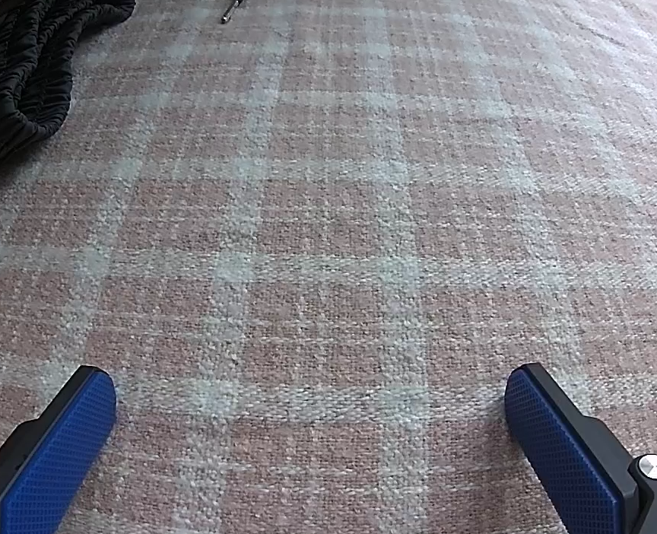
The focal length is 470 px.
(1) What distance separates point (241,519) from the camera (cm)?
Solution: Roughly 9.7 cm
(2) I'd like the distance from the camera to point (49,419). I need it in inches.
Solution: Roughly 3.2 in
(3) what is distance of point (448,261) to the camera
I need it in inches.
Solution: Roughly 5.5 in
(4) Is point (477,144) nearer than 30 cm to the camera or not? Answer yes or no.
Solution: Yes
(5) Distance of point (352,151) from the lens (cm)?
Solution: Roughly 16.8 cm
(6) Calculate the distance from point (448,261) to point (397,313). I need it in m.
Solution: Roughly 0.025 m
